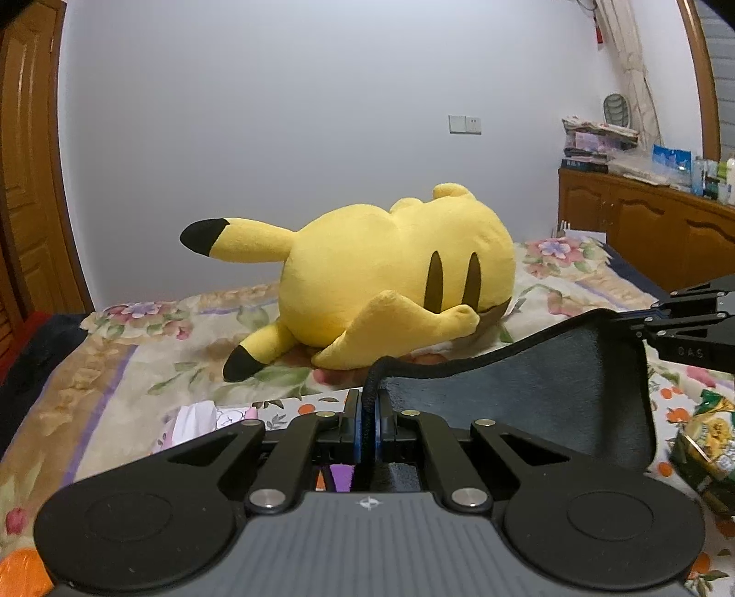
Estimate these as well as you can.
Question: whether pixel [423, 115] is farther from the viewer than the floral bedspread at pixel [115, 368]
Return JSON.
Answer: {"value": true}

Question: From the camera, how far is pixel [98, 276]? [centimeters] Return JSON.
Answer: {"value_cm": 133.8}

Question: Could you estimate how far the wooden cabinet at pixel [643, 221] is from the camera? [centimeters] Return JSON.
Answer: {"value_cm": 110.6}

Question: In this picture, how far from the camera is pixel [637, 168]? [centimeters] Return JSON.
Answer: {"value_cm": 107.7}

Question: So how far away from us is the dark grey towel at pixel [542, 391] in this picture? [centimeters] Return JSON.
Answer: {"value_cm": 20.9}

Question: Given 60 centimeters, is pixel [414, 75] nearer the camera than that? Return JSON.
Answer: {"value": false}

